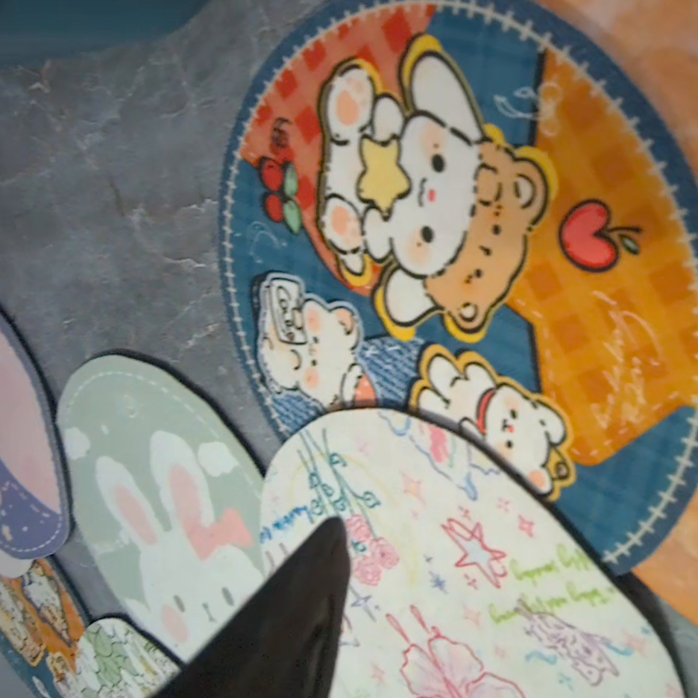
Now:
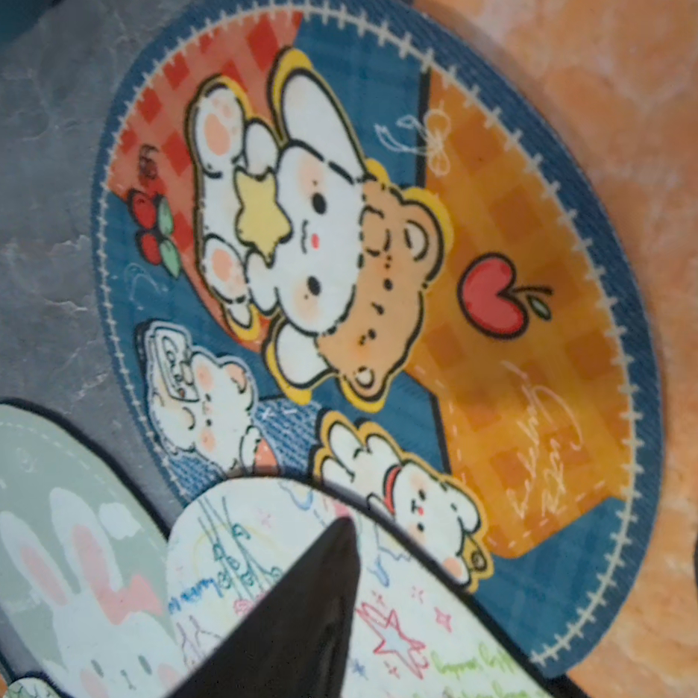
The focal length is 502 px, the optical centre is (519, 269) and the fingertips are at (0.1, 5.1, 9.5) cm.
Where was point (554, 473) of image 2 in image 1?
[635, 386]
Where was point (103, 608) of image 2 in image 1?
[192, 543]
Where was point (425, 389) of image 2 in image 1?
[523, 319]
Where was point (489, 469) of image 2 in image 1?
[577, 386]
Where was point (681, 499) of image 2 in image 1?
out of view
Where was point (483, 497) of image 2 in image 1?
[570, 411]
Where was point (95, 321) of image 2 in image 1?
[213, 275]
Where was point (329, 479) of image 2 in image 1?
[425, 408]
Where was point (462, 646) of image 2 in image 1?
[542, 551]
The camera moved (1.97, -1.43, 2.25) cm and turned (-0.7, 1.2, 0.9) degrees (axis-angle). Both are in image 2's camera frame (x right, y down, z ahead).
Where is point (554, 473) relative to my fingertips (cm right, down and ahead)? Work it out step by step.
Match in image 1: (635, 386)
Lens distortion: small
Without the rotation = (635, 386) rotated by (0.7, -1.2, -0.9) degrees = (625, 377)
Shift in y = 377 - 473 = -96 px
Pixels from centre = 377 - 269 = 108 px
Depth = (focal length * move down - pixels from centre * move ahead) / shift = (502 * (-1.43) - 108 * 2.25) / (-96) = (-717.86 - 243) / (-96) = -960.86 / (-96) = 10.0 cm
Right of the camera: about 0.7 cm
Down from the camera: about 3.8 cm
From the fingertips = (right, down, depth) - fingertips = (0.7, 3.8, 10.0) - (0.1, 5.1, 9.5) = (0.6, -1.3, 0.5) cm
Between the fingers? maybe
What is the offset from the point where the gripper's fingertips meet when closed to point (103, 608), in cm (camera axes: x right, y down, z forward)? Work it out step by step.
Match in image 1: (192, 543)
Lens distortion: small
Without the rotation = (192, 543) rotated by (0.7, -1.2, -0.9) degrees = (183, 544)
Shift in x = 183 - 103 = 80 px
Pixels from centre = 183 - 519 = -336 px
Depth = (focal length * move right - pixels from centre * move ahead) / shift = (502 * 1.97 - (-336) * 2.25) / 80 = (988.94 - (-756)) / 80 = 1744.94 / 80 = 21.8 cm
Right of the camera: about -18.2 cm
Down from the camera: about 13.8 cm
From the fingertips = (right, down, depth) - fingertips = (-18.2, 13.8, 21.8) - (0.1, 5.1, 9.5) = (-18.3, 8.7, 12.3) cm
Between the fingers? no
